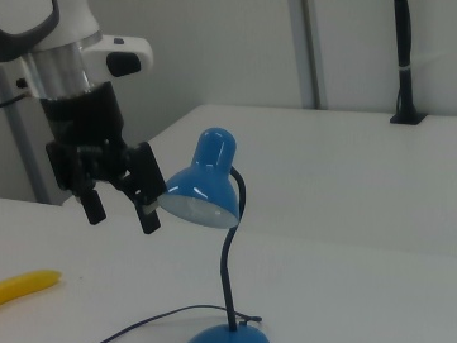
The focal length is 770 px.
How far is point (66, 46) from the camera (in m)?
0.746
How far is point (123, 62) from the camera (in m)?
0.774
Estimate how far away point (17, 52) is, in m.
0.690
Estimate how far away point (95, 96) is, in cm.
79.0
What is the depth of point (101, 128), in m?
0.800
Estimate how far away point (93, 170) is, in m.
0.848
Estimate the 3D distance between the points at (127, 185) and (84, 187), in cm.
7.9
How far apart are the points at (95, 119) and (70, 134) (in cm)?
3.1
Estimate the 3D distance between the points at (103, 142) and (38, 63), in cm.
10.2
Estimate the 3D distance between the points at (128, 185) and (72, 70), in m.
0.133
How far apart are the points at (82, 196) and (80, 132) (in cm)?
11.9
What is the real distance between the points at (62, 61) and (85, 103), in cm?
4.8
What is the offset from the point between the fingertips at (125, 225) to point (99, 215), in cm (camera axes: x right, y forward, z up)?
-3.7, 2.0, 1.3
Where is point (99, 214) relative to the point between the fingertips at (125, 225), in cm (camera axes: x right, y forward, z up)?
-3.7, 2.0, 1.5
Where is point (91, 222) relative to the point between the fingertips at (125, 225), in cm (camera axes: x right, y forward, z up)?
-4.4, 1.3, 0.5
